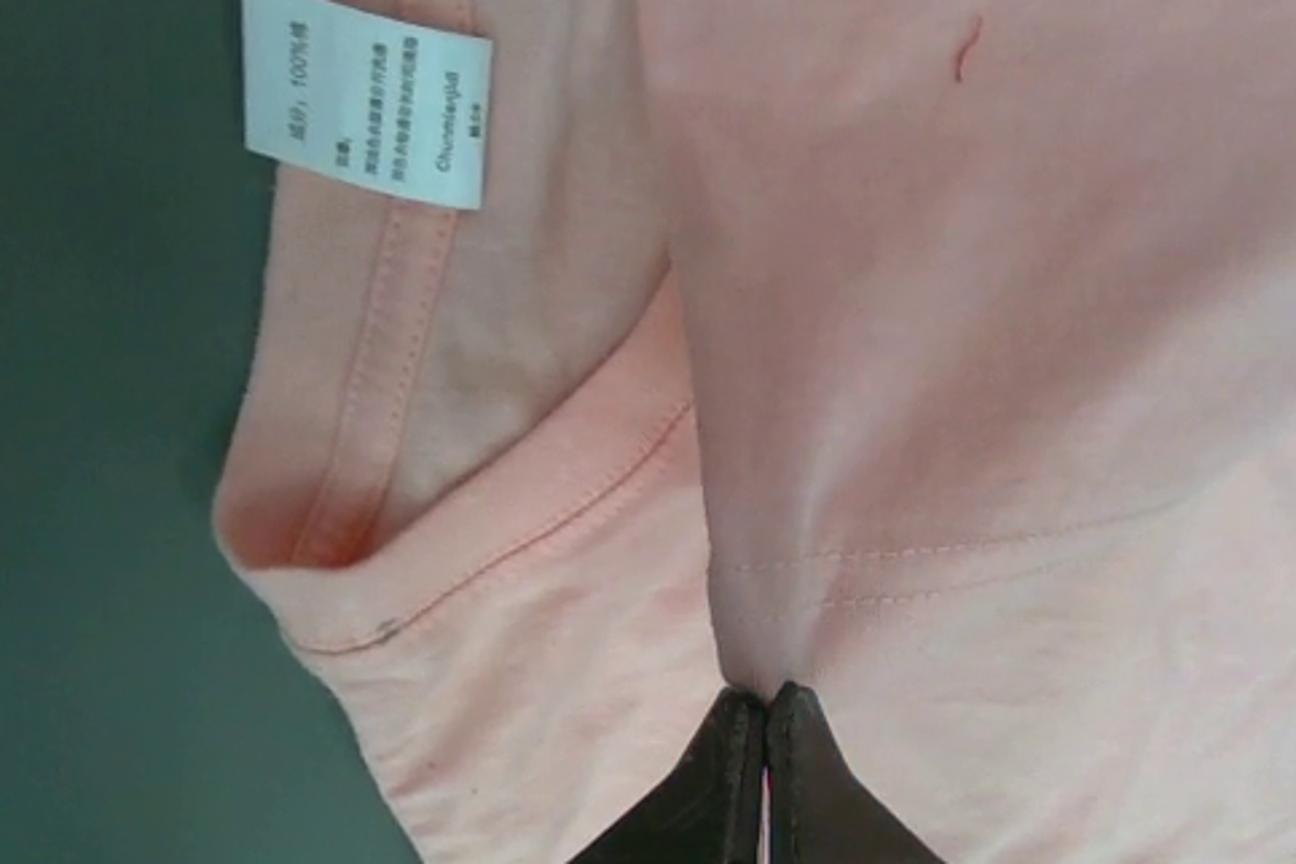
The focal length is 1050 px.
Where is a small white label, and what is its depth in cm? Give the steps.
Pixel: (360, 100)
Opposite edges: (338, 178), (380, 17)
Span in the image = sqrt((380 - 338)^2 + (178 - 17)^2) = 166 px
Real span ≈ 2.4 cm
Depth = focal length * real span / span in the image = 1050 * 2.4 / 166 = 15.2 cm
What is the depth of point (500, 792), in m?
0.228
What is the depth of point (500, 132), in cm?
16.5
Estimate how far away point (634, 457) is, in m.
0.201
